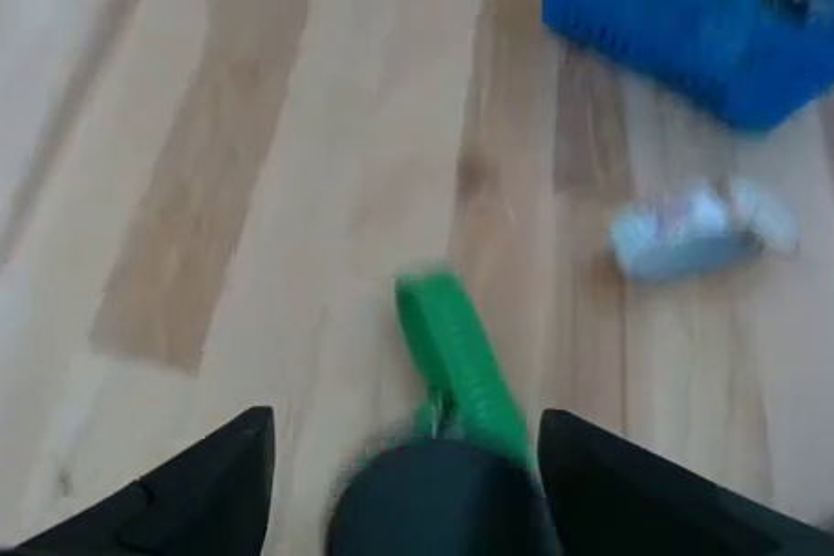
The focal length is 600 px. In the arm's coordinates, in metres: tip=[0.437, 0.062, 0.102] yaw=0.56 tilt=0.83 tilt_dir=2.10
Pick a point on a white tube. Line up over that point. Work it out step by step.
White tube: pixel (697, 231)
Spot straight below the gripper: (403, 447)
Error right in the image: about 0.121 m
Error up in the image: about 0.101 m
Image right, in the arm's axes = (cos(yaw), sin(yaw)) = (cos(0.56), sin(0.56)) = (0.847, 0.531)
Image up, in the arm's axes = (-sin(yaw), cos(yaw)) = (-0.531, 0.847)
Move = error right * image right + error up * image up = 0.121 * (0.847, 0.531) + 0.101 * (-0.531, 0.847) = (0.049, 0.150) m
Target = tip + move = (0.437, 0.062) + (0.049, 0.150) = (0.486, 0.212) m
Distance to move = sqrt(0.049^2 + 0.150^2) = 0.158 m
Lined up already (within 0.02 m)? 0.158 >= 0.02, so no
